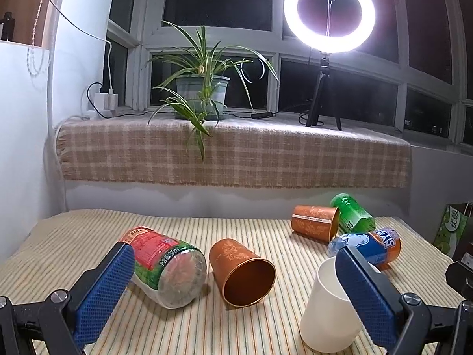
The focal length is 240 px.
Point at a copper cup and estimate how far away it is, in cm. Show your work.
Position in the image: (314, 222)
Endpoints: (313, 238), (316, 206)
Span in pixels = sqrt((316 - 313)^2 + (238 - 206)^2) = 32 px
Actual span ≈ 6.0 cm
Distance from the camera = focal length * actual span / span in pixels = 240 * 6.0 / 32 = 45.0 cm
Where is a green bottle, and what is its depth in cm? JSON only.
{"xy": [355, 218], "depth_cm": 42.6}
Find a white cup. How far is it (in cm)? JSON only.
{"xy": [329, 325], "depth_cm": 18.7}
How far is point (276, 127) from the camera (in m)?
0.52
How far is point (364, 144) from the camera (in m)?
0.53
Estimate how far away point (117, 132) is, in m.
0.48
